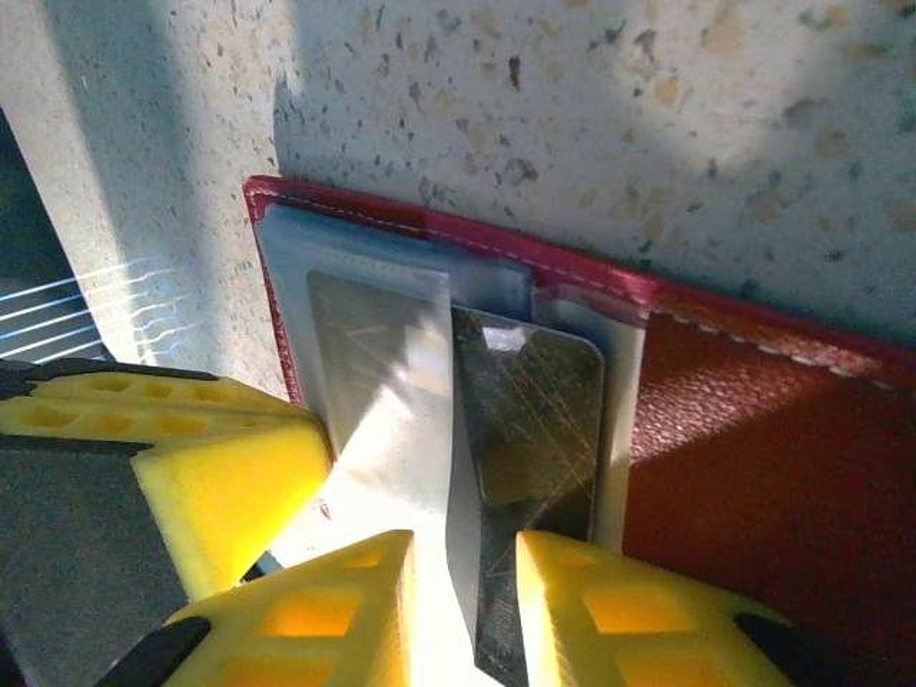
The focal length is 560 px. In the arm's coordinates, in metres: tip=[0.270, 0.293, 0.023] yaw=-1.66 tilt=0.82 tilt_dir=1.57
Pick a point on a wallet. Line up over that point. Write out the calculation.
Wallet: pixel (770, 493)
Where the gripper would land: (497, 535)
Gap right in the image ≈ 0.036 m
Gap up in the image ≈ 0.033 m
Image right, in the arm's axes = (cos(yaw), sin(yaw)) = (cos(-1.66), sin(-1.66)) = (-0.089, -0.996)
Image up, in the arm's axes = (-sin(yaw), cos(yaw)) = (0.996, -0.089)
Move = gap right · image right + gap up · image up = 0.036 · (-0.089, -0.996) + 0.033 · (0.996, -0.089) = (0.030, -0.039) m
New position = tip + move = (0.270, 0.293) + (0.030, -0.039) = (0.300, 0.254) m
Distance to move = √(0.030² + (-0.039)²) = 0.049 m
Lined up before moving (within 0.02 m)? 0.049 ≥ 0.02, so no
